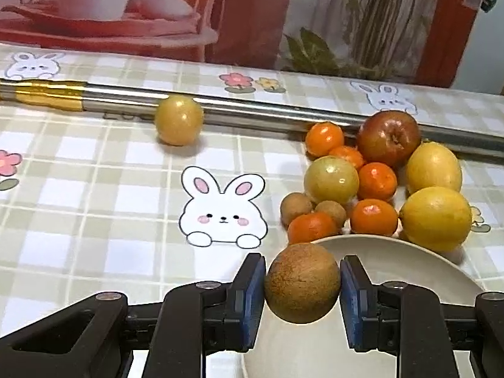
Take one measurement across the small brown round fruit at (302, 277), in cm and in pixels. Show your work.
True size ≈ 2.5 cm
Endpoints: (302, 243), (302, 323)
Apparent size = 323 − 243 = 80 px
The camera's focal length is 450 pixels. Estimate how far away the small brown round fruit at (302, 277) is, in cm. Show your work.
Depth = focal length × true size ÷ apparent size = 450 × 2.5 ÷ 80 = 14.1 cm
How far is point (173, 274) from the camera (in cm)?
30.1
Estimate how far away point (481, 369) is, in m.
0.083
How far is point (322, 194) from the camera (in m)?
0.379
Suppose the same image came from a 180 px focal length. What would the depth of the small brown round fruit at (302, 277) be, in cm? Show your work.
Depth = focal length × true size ÷ apparent size = 180 × 2.5 ÷ 80 = 5.6 cm
